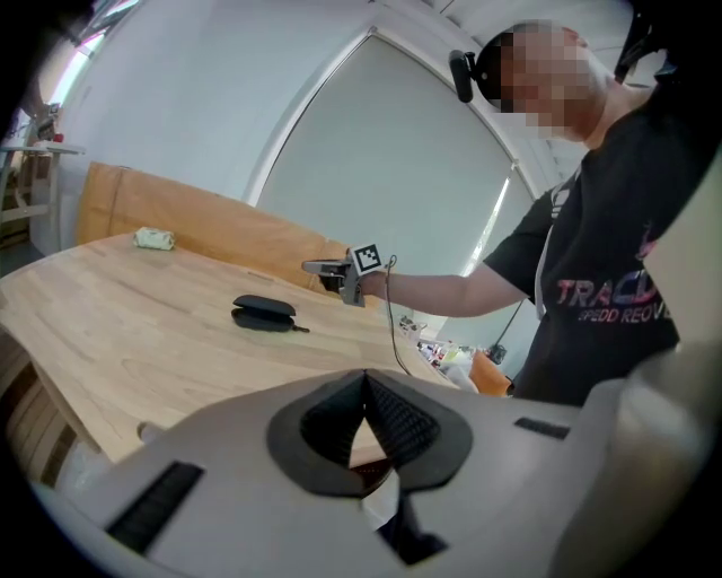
The spot at pixel (468, 166) has a depth from the camera of 104.2cm.
The case @ (267, 314) and the spot at pixel (213, 343) are 14.8cm apart.
The range from the camera to the case @ (267, 314) is 40.1cm.
